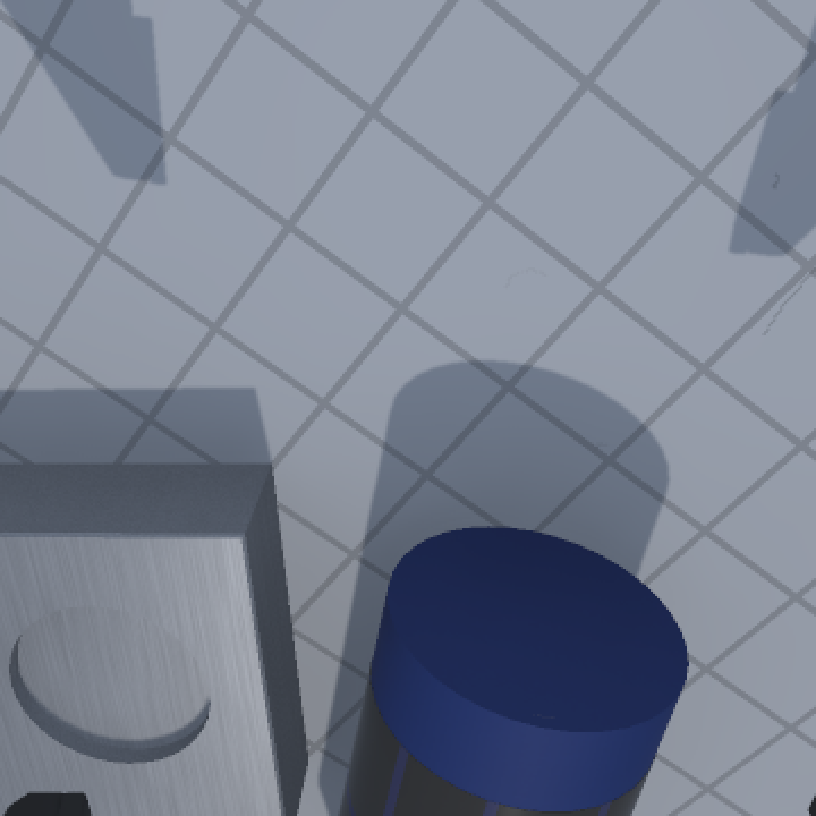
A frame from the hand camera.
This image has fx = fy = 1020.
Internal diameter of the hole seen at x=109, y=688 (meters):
0.034
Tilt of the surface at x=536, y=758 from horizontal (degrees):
1
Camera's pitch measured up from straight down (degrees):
28
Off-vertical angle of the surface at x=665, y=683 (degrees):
0
